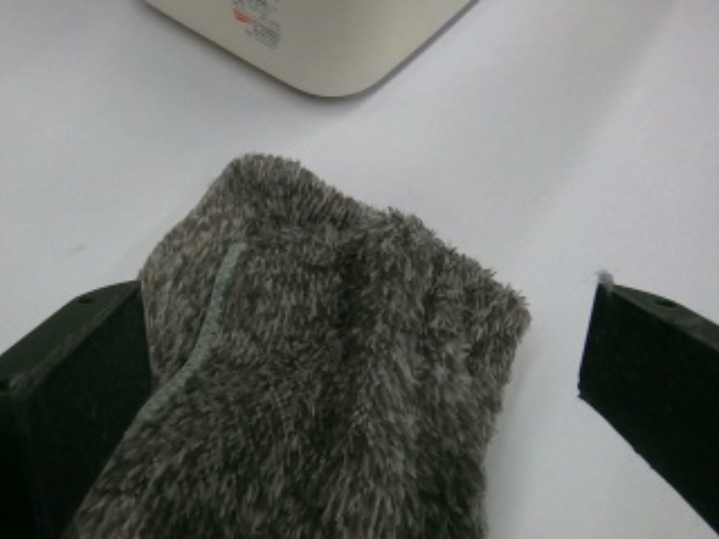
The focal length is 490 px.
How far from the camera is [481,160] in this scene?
22.9 centimetres

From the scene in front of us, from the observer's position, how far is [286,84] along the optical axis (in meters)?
0.245

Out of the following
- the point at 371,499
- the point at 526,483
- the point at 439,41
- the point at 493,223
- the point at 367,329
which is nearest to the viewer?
the point at 371,499

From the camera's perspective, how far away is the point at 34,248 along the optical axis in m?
0.190

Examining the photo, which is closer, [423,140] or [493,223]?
[493,223]

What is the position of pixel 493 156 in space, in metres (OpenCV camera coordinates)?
(0.061, -0.052, 0.231)

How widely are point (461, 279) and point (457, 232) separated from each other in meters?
0.056

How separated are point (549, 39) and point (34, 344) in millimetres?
291

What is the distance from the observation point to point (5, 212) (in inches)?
7.76

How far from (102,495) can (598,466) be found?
15.2 centimetres

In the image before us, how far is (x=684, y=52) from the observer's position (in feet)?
0.904

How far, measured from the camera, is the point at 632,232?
0.706 ft

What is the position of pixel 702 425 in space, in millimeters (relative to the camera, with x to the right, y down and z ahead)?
(49, 23, 74)

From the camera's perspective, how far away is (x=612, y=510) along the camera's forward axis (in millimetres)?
161

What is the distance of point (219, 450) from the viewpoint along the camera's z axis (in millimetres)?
123

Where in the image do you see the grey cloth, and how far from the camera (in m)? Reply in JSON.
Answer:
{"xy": [329, 369], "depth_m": 0.145}

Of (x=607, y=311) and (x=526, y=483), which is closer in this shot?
(x=607, y=311)

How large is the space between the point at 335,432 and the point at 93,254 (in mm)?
131
